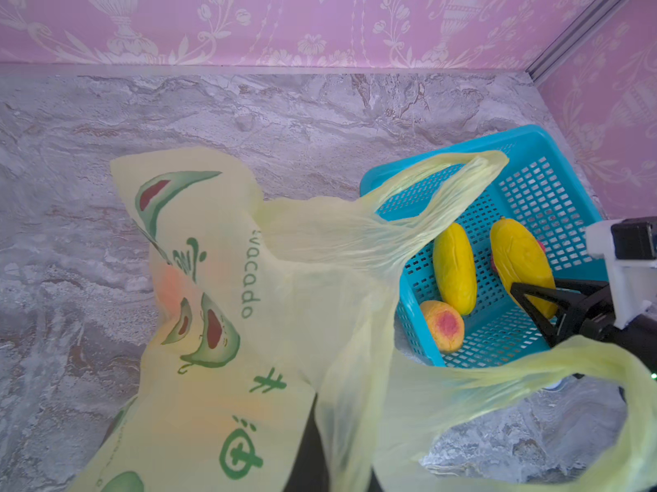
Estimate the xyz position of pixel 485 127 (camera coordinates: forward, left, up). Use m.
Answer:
(0.566, -0.328, 0.230)

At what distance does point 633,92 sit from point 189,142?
85.3 cm

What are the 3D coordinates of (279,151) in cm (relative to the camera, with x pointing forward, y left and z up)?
(43.4, 7.7, 13.8)

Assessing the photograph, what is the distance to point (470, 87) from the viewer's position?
0.59 metres

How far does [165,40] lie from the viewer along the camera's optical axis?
0.42 metres

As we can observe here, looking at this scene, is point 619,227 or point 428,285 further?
point 428,285

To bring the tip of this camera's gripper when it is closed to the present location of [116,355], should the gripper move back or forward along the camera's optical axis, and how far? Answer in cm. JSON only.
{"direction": "forward", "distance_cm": 21.3}

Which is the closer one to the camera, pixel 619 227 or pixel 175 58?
pixel 619 227

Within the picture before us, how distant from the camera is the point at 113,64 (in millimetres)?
422

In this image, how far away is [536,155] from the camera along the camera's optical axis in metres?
0.45

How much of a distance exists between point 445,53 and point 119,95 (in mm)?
606

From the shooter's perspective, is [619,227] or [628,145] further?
[628,145]

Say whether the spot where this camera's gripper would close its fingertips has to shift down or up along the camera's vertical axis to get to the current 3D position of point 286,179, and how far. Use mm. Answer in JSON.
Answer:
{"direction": "up", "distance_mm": 144}

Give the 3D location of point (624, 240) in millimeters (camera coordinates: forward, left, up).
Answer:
(239, -262, 5)

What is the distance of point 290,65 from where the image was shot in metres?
0.50

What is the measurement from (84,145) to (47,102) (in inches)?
3.15

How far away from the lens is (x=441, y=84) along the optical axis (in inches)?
22.66

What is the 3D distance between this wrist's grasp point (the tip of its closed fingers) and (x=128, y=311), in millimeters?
324

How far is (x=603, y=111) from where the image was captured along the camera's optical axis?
597mm

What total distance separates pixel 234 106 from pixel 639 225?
0.50 m

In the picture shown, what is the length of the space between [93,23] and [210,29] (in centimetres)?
15.1

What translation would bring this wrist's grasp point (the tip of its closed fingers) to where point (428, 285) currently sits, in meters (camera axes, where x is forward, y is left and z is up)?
(0.321, -0.151, -0.006)

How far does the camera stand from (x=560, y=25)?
23.26 inches

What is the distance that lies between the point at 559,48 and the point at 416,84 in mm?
383

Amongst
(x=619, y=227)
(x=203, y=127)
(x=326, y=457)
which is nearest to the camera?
(x=326, y=457)

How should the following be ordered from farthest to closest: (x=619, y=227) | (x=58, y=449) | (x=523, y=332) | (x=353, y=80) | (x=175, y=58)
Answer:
(x=353, y=80) → (x=175, y=58) → (x=523, y=332) → (x=58, y=449) → (x=619, y=227)

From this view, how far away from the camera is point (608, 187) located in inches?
24.12
